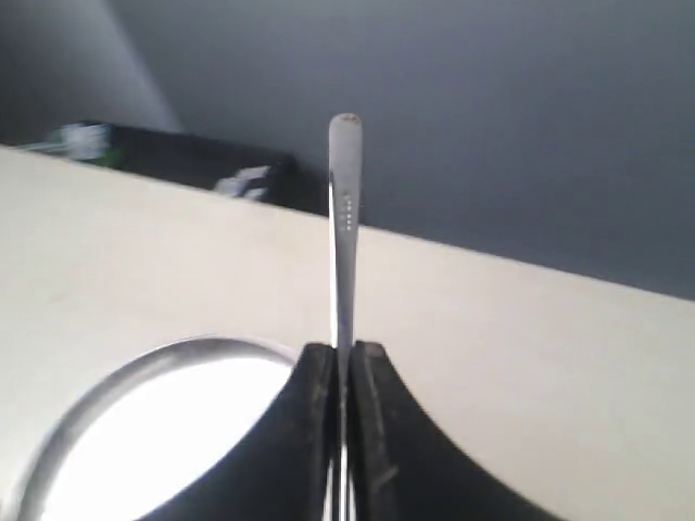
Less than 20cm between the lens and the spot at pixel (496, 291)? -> no
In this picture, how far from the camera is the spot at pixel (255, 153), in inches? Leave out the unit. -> 41.7
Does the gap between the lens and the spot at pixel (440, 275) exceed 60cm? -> no
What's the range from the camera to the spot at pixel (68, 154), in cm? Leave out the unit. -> 118.4
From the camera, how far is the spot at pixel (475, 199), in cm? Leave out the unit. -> 85.0
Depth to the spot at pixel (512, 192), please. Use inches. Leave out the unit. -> 31.6
